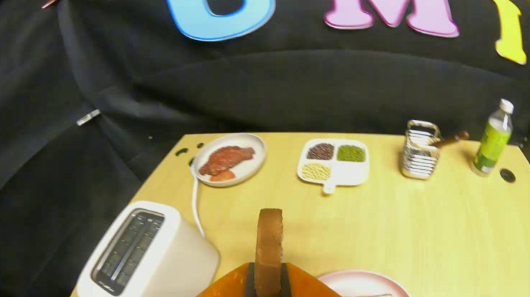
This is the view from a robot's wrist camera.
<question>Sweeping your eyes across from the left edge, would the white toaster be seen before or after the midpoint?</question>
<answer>before</answer>
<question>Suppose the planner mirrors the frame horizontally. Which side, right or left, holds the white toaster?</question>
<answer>right</answer>
